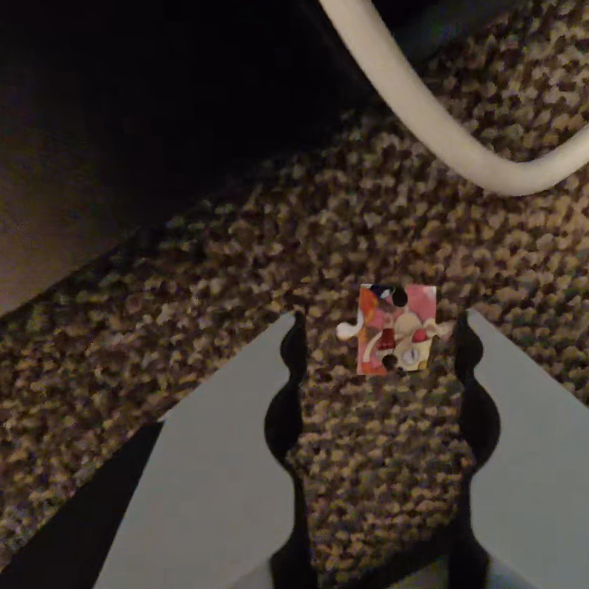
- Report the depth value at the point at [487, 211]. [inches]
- 6.7 in
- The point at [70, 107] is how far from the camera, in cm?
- 14.8 cm
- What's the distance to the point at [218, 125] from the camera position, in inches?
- 5.8 in
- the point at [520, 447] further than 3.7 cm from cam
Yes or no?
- yes
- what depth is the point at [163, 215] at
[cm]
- 15.0 cm
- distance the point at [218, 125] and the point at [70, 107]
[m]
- 0.036 m
